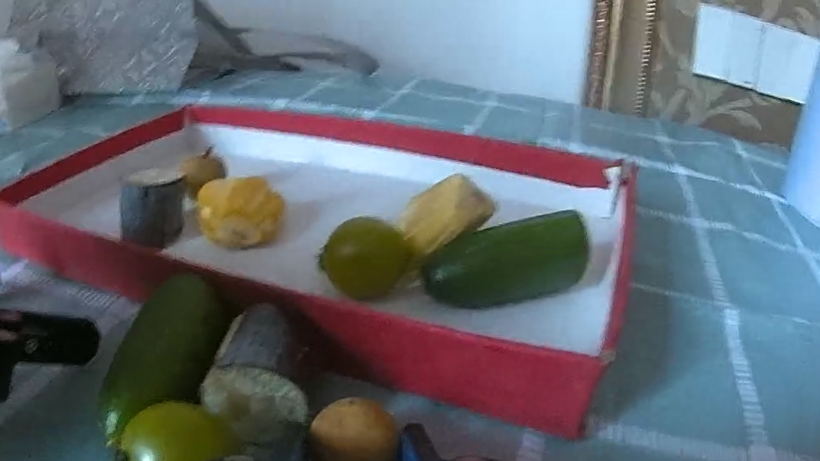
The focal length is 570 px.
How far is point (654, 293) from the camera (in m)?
0.26
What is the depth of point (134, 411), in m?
0.16
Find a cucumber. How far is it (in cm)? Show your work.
Pixel: (529, 258)
Edge pixels: (497, 225), (515, 302)
Size in the image = √((515 − 497)² + (302 − 225)²) = 79 px
True size ≈ 3.3 cm
Depth = focal length × true size / size in the image = 570 × 3.3 / 79 = 23.8 cm
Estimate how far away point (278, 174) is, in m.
0.36
